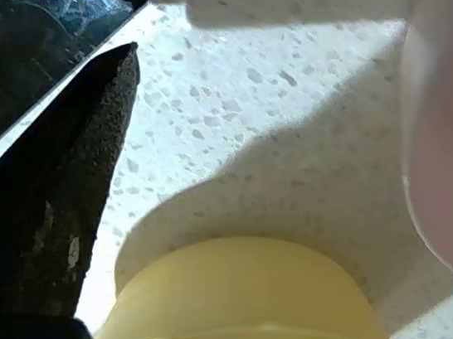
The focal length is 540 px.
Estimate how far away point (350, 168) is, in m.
0.192
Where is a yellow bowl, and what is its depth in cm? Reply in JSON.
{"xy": [242, 303], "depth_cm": 16.3}
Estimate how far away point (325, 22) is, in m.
0.162
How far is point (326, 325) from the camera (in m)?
0.162
